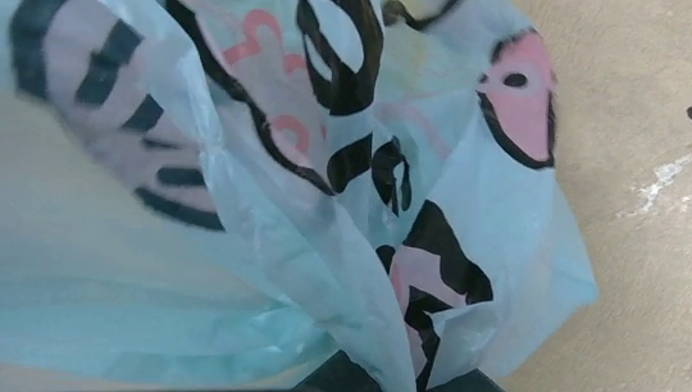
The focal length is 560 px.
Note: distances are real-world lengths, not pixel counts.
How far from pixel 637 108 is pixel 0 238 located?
253mm

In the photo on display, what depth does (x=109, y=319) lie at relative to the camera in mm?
223

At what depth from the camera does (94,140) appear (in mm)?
231

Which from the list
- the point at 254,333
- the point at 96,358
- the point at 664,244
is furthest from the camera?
the point at 96,358

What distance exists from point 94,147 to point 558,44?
0.179 meters

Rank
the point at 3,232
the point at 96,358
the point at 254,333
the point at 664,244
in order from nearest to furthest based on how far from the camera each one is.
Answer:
the point at 664,244 < the point at 254,333 < the point at 96,358 < the point at 3,232

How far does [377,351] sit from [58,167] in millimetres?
188

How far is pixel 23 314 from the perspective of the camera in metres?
0.242

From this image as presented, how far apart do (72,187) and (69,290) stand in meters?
0.041

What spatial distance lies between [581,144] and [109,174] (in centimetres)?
17.7

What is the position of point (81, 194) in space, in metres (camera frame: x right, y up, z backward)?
(-0.104, 0.000, -0.233)

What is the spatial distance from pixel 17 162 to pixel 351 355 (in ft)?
0.670

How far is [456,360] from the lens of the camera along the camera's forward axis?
3.79 inches

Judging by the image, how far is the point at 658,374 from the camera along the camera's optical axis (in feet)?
0.555

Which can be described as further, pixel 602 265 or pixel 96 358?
pixel 96 358

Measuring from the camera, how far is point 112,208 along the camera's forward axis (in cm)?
22.7

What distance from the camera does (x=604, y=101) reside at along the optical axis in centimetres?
17.8

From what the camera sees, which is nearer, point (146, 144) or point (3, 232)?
point (146, 144)

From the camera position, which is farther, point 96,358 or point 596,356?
point 96,358

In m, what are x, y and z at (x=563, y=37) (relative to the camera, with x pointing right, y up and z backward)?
(0.074, 0.054, -0.183)

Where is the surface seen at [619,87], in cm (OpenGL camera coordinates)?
(9.0, 3.6, -17.6)

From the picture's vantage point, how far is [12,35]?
9.63 inches

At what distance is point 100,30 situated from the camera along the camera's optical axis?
232mm
